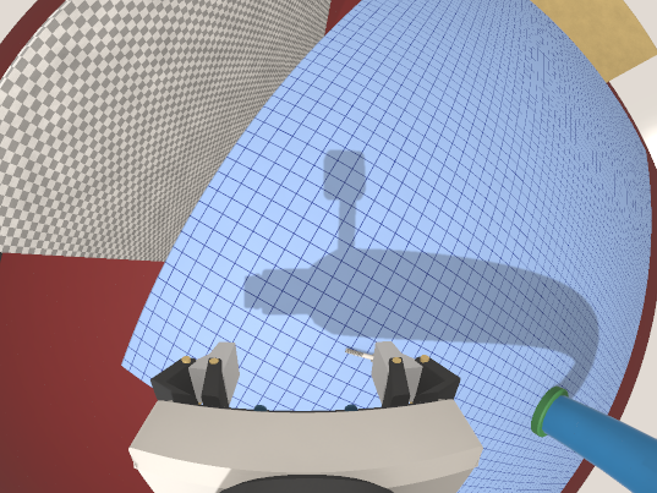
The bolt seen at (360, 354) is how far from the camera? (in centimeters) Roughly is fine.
approx. 26 cm
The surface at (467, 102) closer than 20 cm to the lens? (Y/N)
N
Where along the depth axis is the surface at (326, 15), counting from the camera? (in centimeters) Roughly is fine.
approx. 89 cm
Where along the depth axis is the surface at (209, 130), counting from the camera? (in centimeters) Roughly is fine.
approx. 71 cm
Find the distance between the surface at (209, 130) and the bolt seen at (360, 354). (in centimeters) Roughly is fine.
approx. 74 cm
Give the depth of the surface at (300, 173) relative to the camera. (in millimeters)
approx. 269 mm
